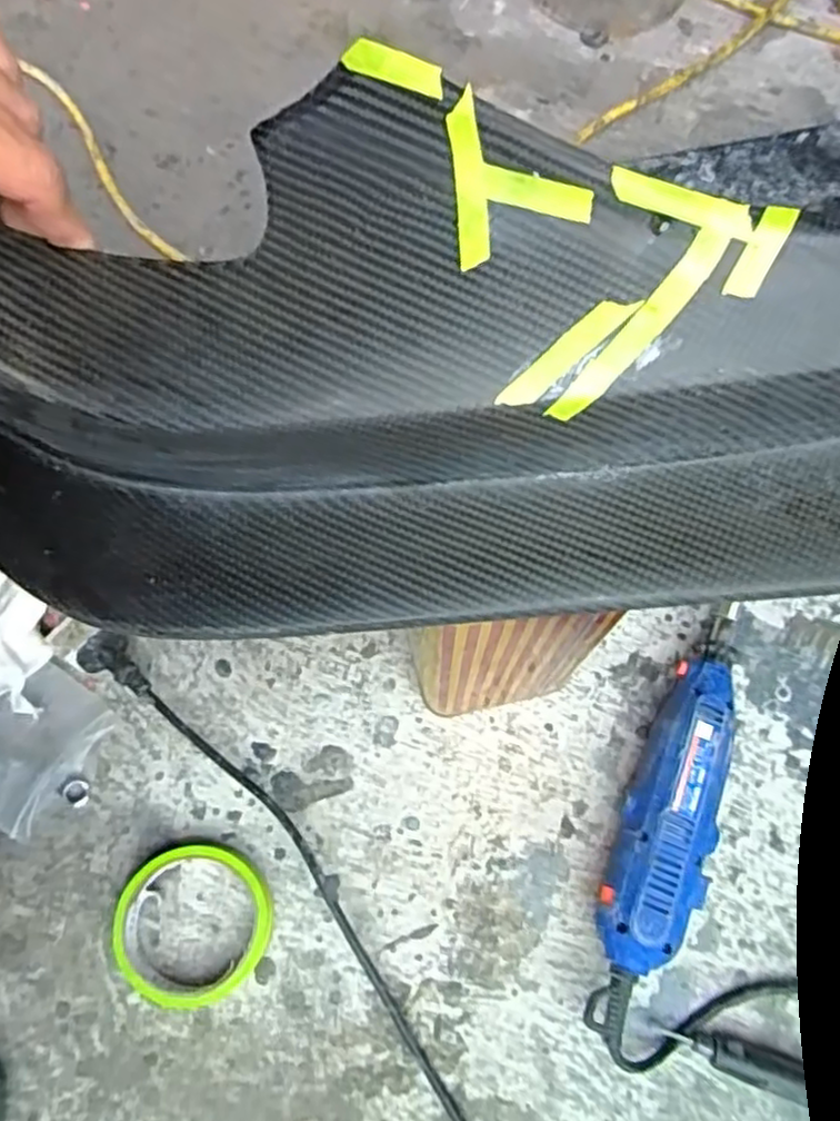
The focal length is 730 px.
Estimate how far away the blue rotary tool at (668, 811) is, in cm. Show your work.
Edges: (727, 606), (609, 1051)
Real span across the line of sight ≈ 28.7 cm
Apparent span = √((727 − 609)² + (1051 − 606)²) = 460 px
Distance = focal length × real span ÷ apparent span = 730 × 28.7 ÷ 460 = 45.5 cm
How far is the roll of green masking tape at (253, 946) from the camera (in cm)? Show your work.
Edges: (192, 841), (192, 1010)
Real span across the line of sight ≈ 10.4 cm
Apparent span = 1010 − 841 = 169 px
Distance = focal length × real span ÷ apparent span = 730 × 10.4 ÷ 169 = 44.9 cm
